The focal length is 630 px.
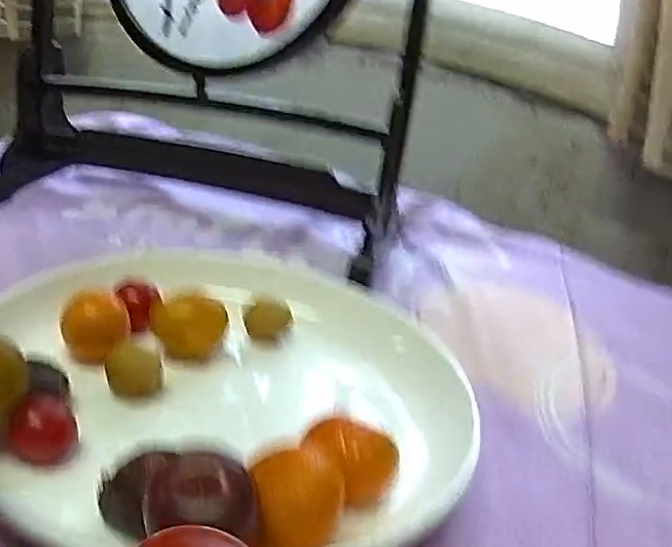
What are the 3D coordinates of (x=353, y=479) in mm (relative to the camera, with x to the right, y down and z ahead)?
(8, 80, 241)

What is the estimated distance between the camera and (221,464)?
18.5 centimetres

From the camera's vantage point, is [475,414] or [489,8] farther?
[489,8]

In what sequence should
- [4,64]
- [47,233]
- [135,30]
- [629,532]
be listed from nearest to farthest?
[629,532]
[47,233]
[135,30]
[4,64]

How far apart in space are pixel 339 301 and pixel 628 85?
755mm

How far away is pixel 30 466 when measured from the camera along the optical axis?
0.236 meters

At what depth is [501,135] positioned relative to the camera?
1.084 meters

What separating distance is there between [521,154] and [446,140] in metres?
0.135

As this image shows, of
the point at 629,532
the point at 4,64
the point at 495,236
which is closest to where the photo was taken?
the point at 629,532

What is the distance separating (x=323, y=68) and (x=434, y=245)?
0.661 m

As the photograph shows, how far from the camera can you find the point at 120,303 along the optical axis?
0.317 m

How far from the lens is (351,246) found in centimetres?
53.3

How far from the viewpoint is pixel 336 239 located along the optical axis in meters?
0.537

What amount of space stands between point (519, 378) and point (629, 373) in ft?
0.331

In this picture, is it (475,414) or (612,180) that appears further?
(612,180)

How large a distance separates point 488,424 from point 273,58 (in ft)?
1.001

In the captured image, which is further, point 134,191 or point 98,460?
point 134,191

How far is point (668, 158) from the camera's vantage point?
809mm

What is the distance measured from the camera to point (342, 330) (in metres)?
0.371

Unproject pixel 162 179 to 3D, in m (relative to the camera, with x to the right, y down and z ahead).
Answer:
(-0.154, -0.090, 0.564)

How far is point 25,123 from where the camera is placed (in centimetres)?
54.8

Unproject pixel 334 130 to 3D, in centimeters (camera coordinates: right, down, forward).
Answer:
(0.2, -11.6, 50.6)

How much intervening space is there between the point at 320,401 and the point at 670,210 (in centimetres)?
95.6
